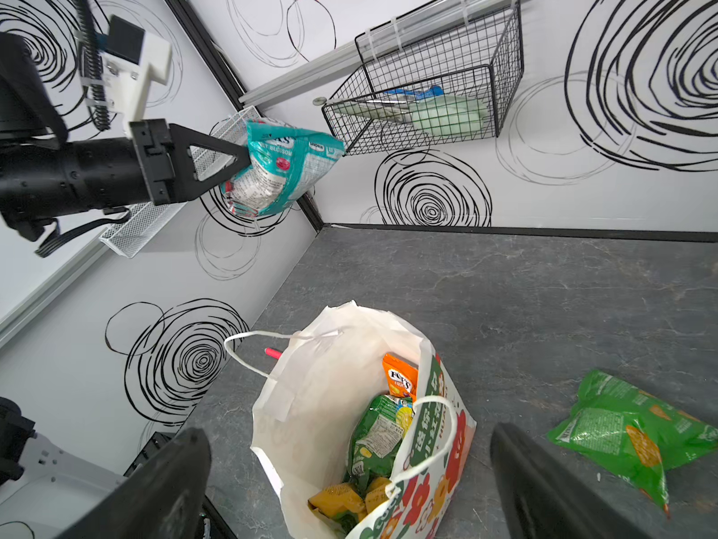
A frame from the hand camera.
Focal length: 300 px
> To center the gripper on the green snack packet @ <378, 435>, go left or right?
In this image, the green snack packet @ <378, 435> sits on the gripper's right.
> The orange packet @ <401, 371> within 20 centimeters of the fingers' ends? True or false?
false
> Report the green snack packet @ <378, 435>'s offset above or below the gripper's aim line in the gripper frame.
In the gripper frame, the vertical correction needed to align with the green snack packet @ <378, 435> is 11.8 inches down.
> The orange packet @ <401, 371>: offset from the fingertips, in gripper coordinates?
The hand-frame displacement from the fingertips to the orange packet @ <401, 371> is 2.8 inches right, 9.0 inches down and 10.3 inches forward.
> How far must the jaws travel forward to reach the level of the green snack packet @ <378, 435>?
Measured along the approach axis, the fingertips are short of the green snack packet @ <378, 435> by 8.8 inches.
